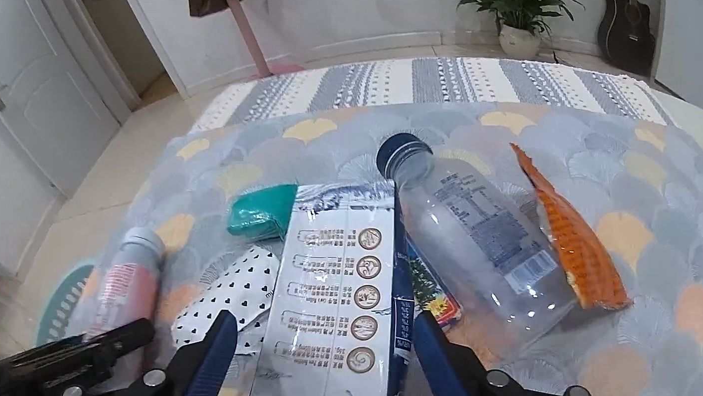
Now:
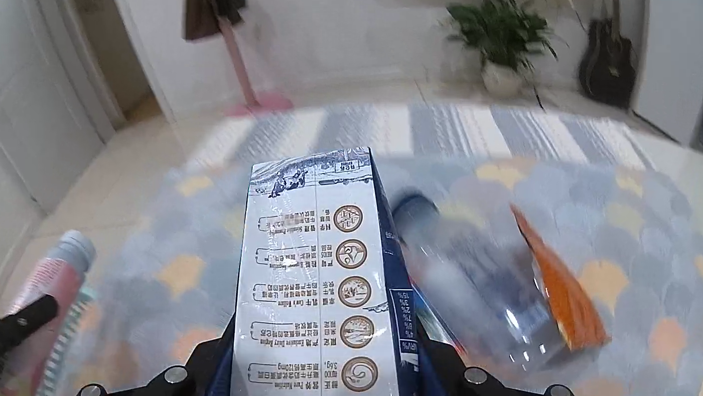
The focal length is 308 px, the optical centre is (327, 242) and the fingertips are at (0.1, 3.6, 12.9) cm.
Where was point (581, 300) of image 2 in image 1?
[597, 254]
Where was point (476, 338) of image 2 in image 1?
[473, 293]
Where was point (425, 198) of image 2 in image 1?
[420, 142]
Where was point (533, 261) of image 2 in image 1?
[538, 204]
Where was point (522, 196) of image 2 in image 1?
[530, 142]
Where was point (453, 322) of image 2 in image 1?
[447, 274]
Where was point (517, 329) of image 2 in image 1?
[521, 283]
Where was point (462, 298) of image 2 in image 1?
[458, 249]
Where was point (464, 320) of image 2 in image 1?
[460, 273]
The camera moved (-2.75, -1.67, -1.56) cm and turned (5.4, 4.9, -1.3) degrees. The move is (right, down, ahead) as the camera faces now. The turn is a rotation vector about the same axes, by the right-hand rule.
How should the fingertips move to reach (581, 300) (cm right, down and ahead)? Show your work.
Same point in image 1: (597, 254)
Lens distortion: too large to triangulate
Estimated depth ≈ 14.5 cm
Right of the camera ≈ 16.4 cm
Down from the camera ≈ 3.8 cm
From the fingertips = (right, down, depth) - fingertips = (16.4, 3.8, 14.5) - (0.1, 3.6, 12.9) = (16.3, 0.2, 1.6) cm
Would closing now pinch that exact spot? no
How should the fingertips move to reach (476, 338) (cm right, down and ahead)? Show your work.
Same point in image 1: (473, 293)
Lens distortion: too large to triangulate
Estimated depth ≈ 15.2 cm
Right of the camera ≈ 8.4 cm
Down from the camera ≈ 5.4 cm
From the fingertips = (right, down, depth) - fingertips = (8.4, 5.4, 15.2) - (0.1, 3.6, 12.9) = (8.3, 1.8, 2.3) cm
Would closing now pinch that exact spot? no
